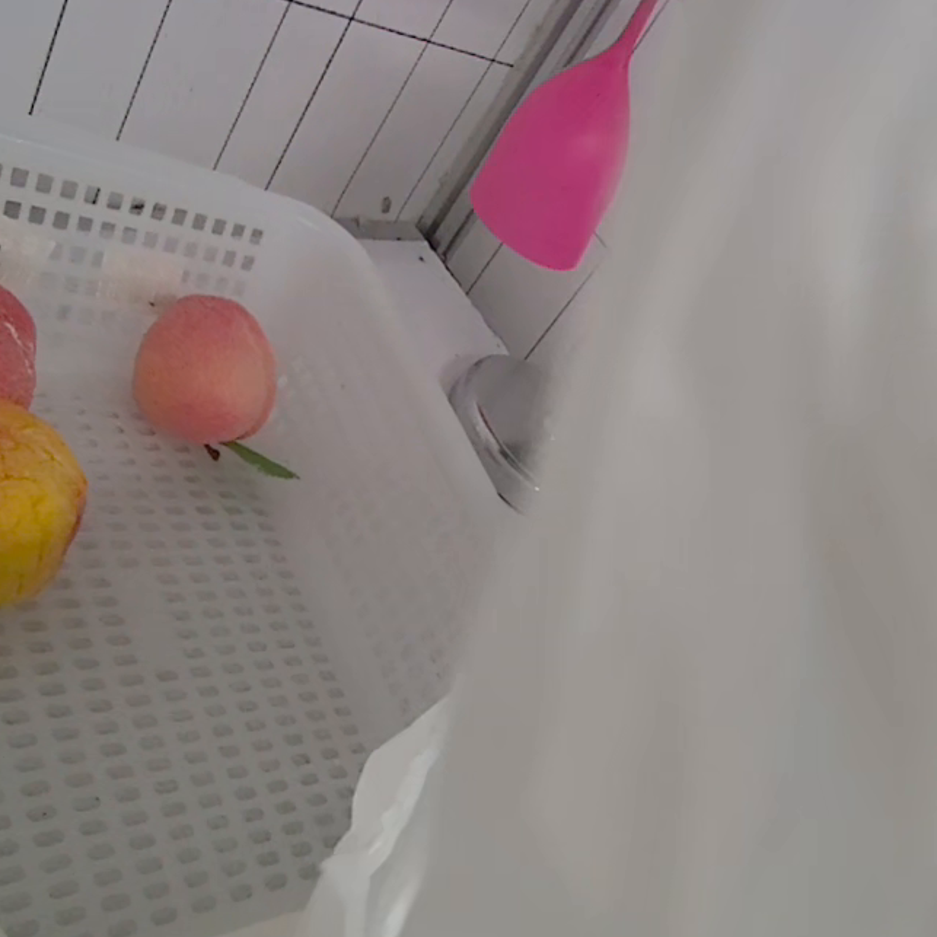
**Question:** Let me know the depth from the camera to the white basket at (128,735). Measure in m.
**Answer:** approx. 0.398 meters

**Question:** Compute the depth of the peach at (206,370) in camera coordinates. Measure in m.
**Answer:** approx. 0.469 meters

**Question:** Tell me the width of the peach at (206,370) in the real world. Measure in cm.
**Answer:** approx. 6.6 centimeters

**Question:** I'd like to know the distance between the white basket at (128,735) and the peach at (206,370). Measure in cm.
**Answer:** approx. 16.9 centimeters

